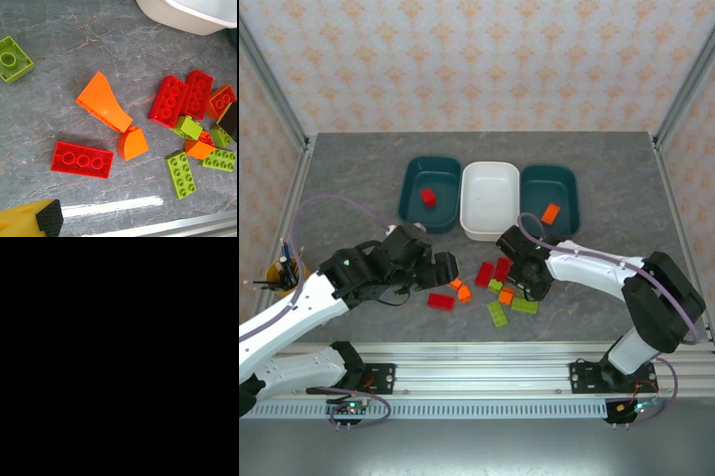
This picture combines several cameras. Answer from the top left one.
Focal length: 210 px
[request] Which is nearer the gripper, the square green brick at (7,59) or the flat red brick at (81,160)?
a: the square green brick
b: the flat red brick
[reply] b
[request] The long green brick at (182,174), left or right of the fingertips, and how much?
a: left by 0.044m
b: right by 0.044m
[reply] b
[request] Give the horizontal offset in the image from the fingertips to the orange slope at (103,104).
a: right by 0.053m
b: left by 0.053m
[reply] b
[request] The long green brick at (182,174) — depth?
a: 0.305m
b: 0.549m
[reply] a
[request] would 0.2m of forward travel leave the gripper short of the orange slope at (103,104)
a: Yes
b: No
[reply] b
